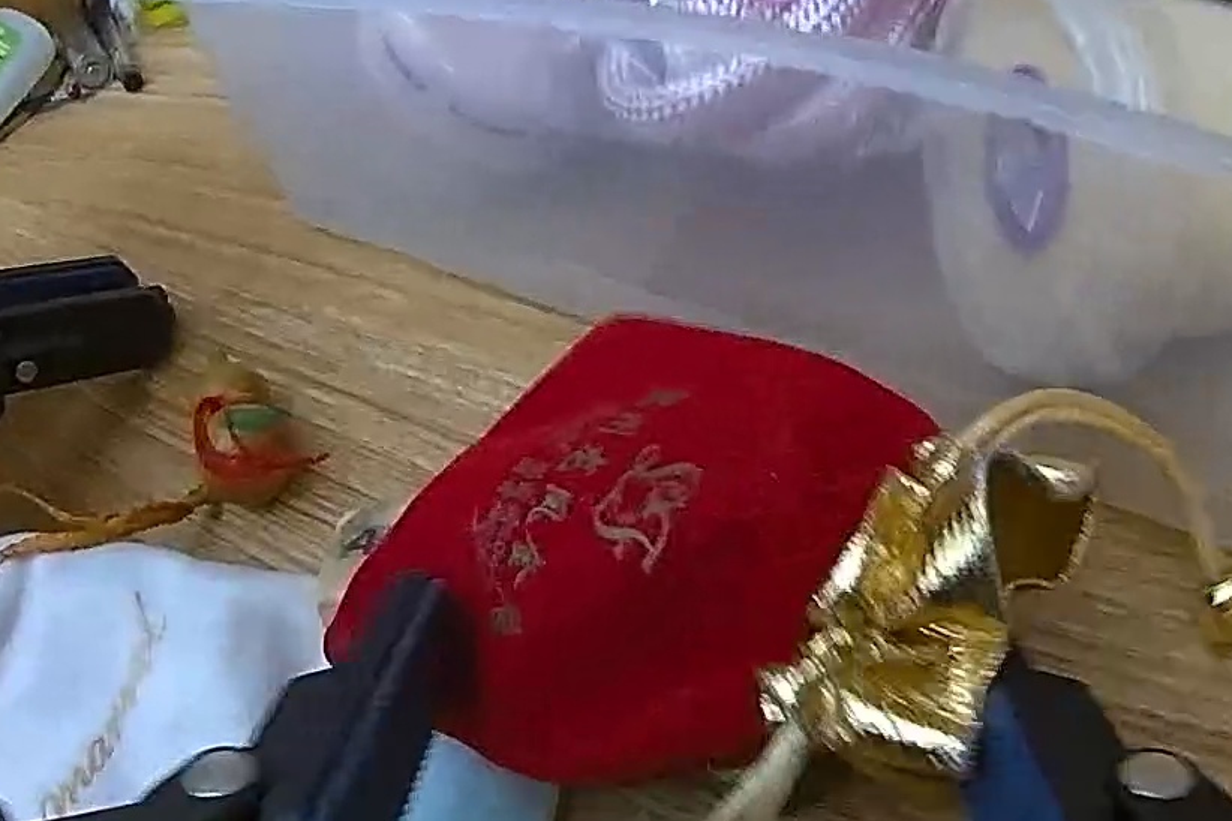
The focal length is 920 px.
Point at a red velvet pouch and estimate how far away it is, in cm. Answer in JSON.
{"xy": [649, 520], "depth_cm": 10.2}
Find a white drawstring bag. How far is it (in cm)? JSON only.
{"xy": [59, 682], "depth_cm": 11.1}
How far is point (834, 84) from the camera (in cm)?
10.1
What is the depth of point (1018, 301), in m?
0.116
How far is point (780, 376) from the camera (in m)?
0.113
